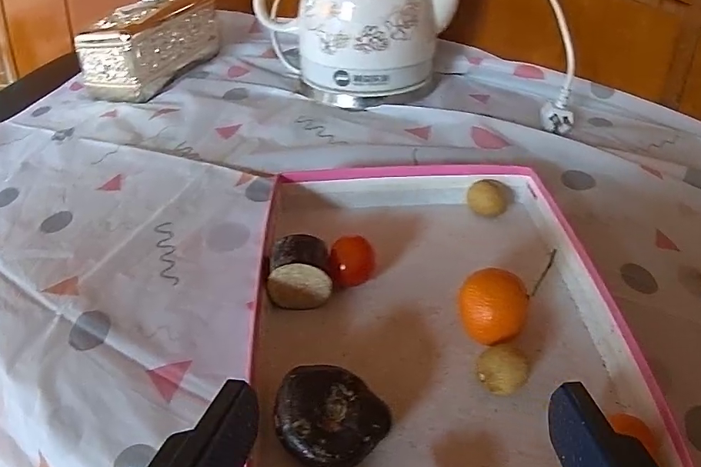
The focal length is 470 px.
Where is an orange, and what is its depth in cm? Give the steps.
Location: (493, 301)
Edges: (460, 316), (527, 294)
Apparent size = sqrt((527 - 460)^2 + (316 - 294)^2) = 71 px
Actual size ≈ 3.6 cm
Distance from the camera = focal length * actual size / apparent size = 470 * 3.6 / 71 = 23.8 cm
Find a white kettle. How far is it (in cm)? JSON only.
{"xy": [369, 19], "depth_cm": 40.2}
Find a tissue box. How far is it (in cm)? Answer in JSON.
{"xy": [130, 55], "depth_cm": 43.0}
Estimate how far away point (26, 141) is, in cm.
40.7
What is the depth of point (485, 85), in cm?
52.0
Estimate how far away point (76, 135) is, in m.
0.414
